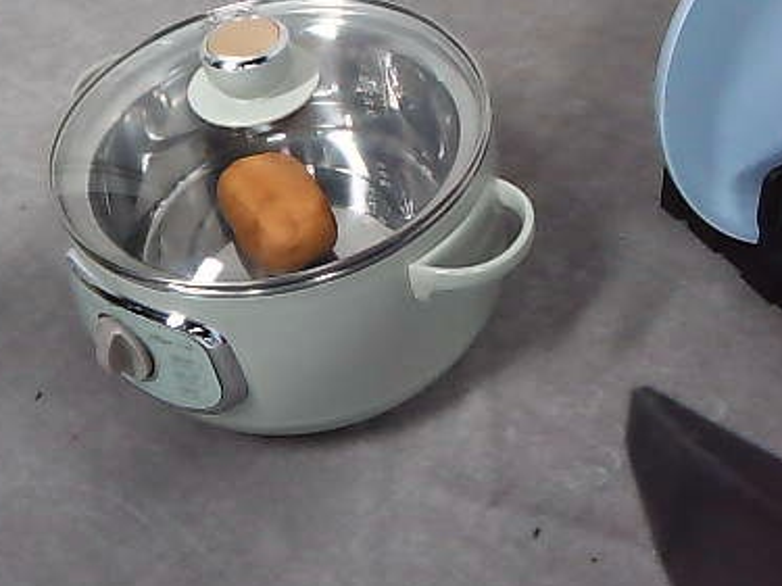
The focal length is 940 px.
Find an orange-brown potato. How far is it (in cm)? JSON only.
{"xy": [272, 199], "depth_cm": 52.4}
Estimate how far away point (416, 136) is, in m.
0.559
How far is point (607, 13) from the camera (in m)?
0.752
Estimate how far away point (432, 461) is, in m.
0.495
